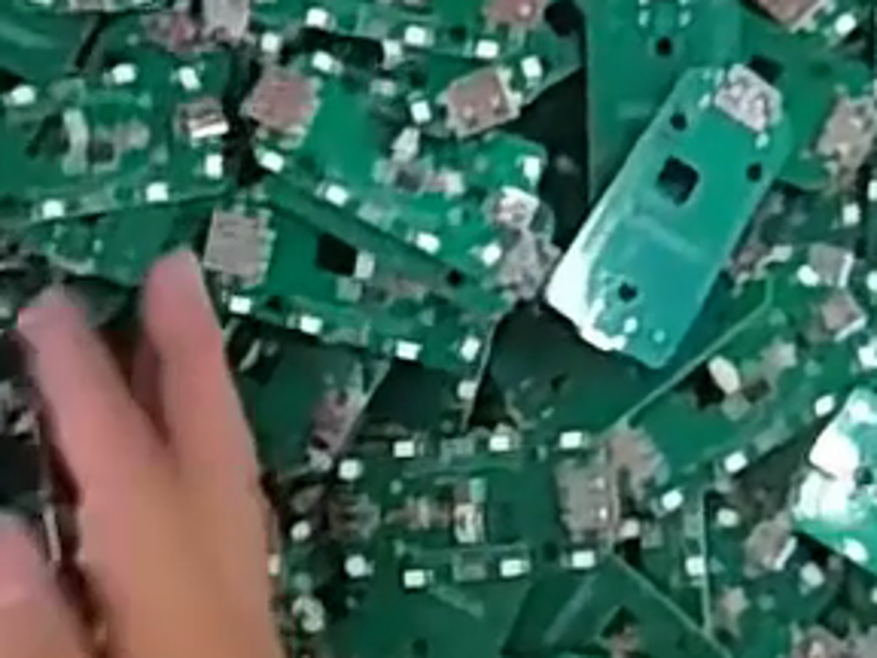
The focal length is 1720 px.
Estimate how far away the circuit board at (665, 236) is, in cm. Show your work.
Edge pixels: (765, 78), (591, 346)
True size ≈ 6.7 cm
Apparent size = √((765 - 591)² + (346 - 78)²) = 320 px
Depth = focal length × true size / apparent size = 1720 × 6.7 / 320 = 36.0 cm
